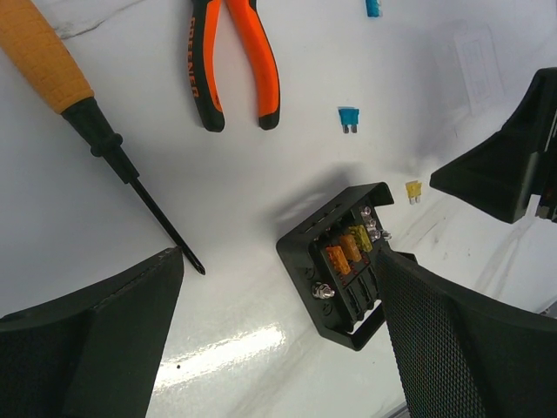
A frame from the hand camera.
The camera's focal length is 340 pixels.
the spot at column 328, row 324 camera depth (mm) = 232
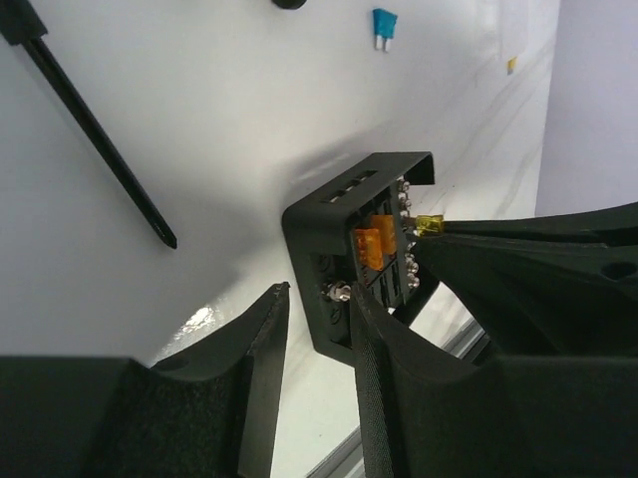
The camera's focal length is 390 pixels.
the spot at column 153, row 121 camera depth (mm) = 118
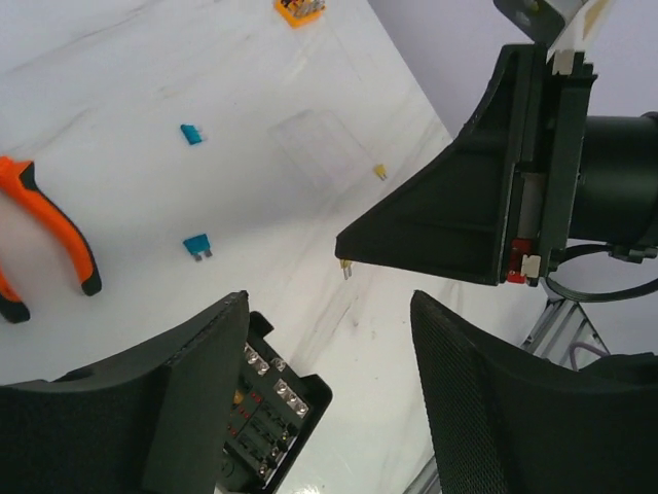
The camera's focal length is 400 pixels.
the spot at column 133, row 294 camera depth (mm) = 264
